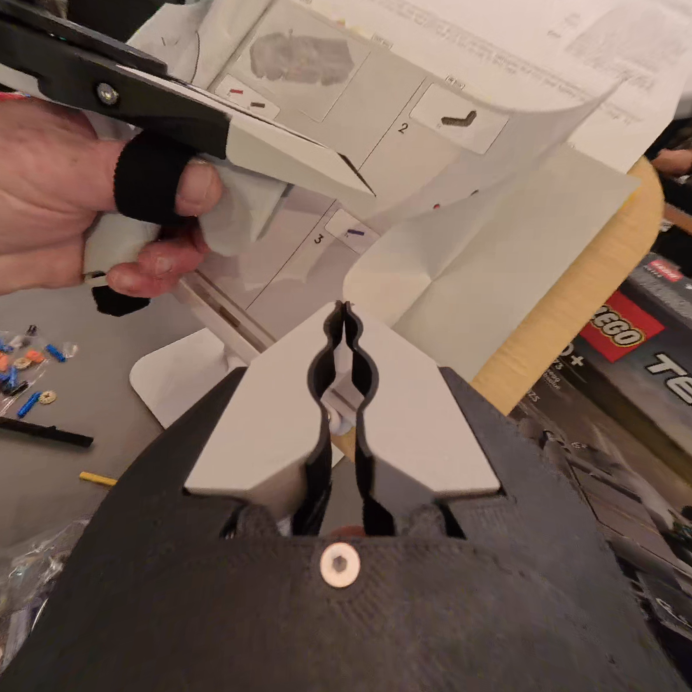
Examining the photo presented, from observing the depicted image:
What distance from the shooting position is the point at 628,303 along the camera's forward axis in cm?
21.9

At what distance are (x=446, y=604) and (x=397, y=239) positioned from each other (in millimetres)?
175

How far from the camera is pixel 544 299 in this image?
18.2 cm

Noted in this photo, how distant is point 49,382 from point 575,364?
47.1cm

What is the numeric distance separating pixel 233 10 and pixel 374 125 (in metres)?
0.14

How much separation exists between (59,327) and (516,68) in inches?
18.53

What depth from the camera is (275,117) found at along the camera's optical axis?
0.719 feet

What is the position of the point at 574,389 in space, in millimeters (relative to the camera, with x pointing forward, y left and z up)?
(263, -179, -34)

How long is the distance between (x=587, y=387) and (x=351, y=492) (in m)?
0.23

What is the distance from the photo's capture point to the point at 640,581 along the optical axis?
263 millimetres

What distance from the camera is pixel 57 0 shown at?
6.148 feet

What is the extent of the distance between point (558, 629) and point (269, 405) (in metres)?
0.06

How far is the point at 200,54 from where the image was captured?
0.22 metres

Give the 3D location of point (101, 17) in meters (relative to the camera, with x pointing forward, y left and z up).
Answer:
(0.906, 0.692, 0.930)

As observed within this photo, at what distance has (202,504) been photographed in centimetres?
6.2

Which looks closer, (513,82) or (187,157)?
(187,157)

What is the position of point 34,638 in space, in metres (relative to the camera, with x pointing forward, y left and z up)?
(0.046, 0.042, -0.040)

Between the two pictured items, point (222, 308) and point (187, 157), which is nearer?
point (187, 157)

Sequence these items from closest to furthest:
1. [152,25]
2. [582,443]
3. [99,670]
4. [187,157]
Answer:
[99,670] → [187,157] → [582,443] → [152,25]

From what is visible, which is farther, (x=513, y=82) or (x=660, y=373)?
(x=660, y=373)

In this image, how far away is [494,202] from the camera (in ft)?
0.60

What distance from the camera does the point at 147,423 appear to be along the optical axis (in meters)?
0.33

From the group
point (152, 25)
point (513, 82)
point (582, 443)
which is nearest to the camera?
point (513, 82)
